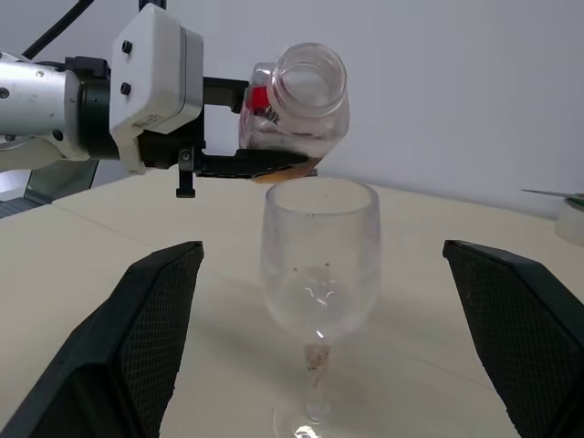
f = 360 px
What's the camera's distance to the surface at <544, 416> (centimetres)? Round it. 6 cm
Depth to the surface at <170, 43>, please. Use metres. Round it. 0.16 m
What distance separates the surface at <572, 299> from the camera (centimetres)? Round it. 7 cm
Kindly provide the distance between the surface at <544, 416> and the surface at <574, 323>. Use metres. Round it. 0.02 m
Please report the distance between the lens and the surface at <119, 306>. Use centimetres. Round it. 6 cm
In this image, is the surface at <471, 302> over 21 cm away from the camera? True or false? false
